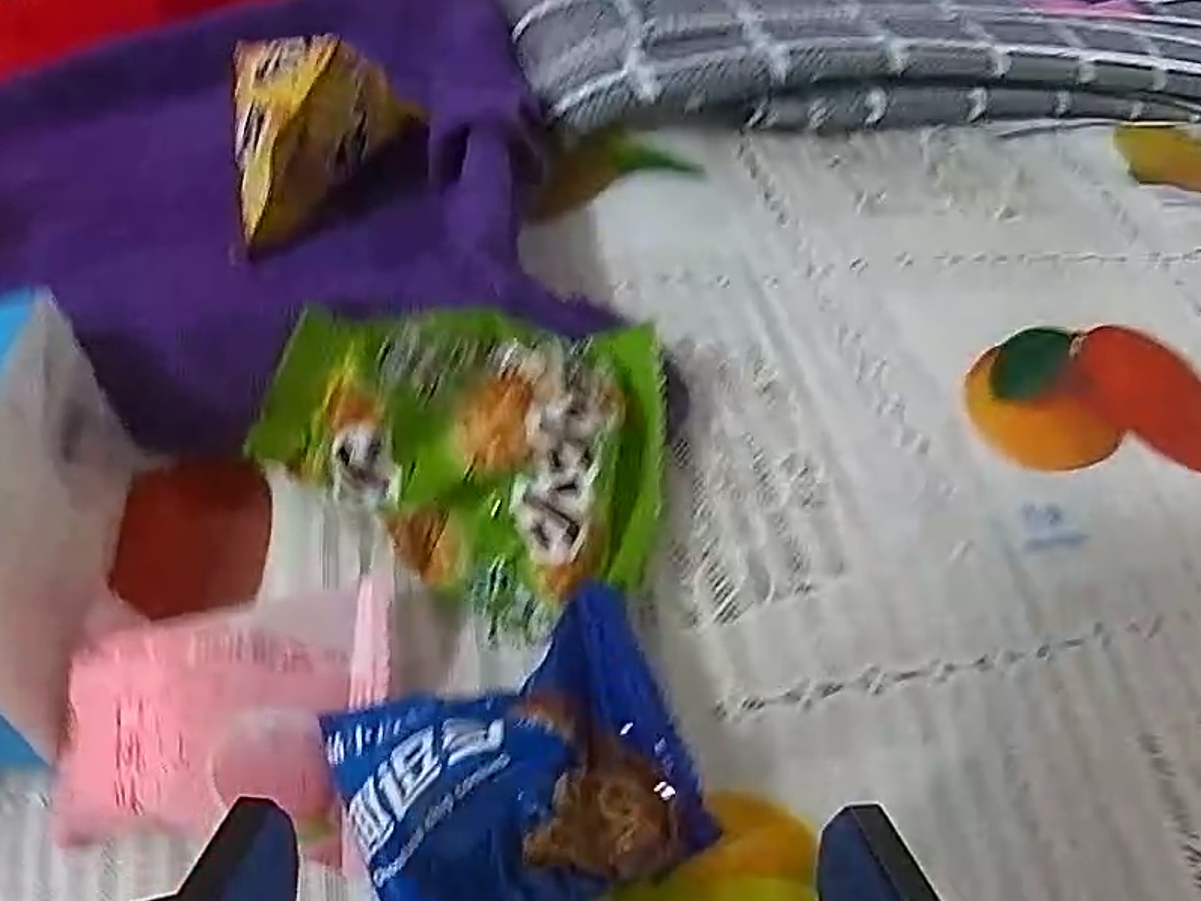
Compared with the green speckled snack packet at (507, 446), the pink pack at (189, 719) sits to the left in the photo.
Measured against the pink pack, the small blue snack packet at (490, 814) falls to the right in the image.
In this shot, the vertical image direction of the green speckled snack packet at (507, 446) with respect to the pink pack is up.
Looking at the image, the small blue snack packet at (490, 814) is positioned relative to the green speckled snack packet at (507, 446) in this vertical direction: down.
